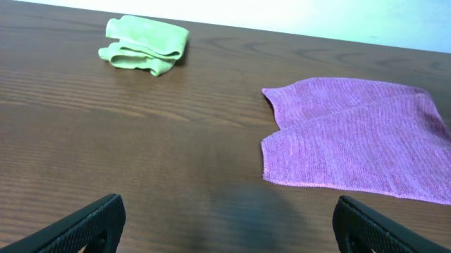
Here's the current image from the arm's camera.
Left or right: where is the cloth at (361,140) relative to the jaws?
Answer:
Right
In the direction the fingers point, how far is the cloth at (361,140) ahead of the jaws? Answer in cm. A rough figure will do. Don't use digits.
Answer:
Twenty-one centimetres
